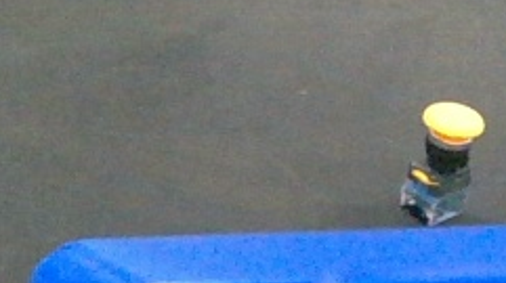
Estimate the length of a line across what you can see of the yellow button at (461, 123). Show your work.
Real span ≈ 4.0 cm
Edges: (423, 123), (483, 123)
Span in the image = 483 − 423 = 60 px
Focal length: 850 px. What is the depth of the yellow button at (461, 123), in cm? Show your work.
Distance from the camera = focal length × real span ÷ span in the image = 850 × 4.0 ÷ 60 = 56.7 cm
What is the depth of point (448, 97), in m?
0.762
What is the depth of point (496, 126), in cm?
72.0
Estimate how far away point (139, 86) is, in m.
0.725
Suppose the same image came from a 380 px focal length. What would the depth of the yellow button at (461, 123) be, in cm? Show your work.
Distance from the camera = focal length × real span ÷ span in the image = 380 × 4.0 ÷ 60 = 25.3 cm
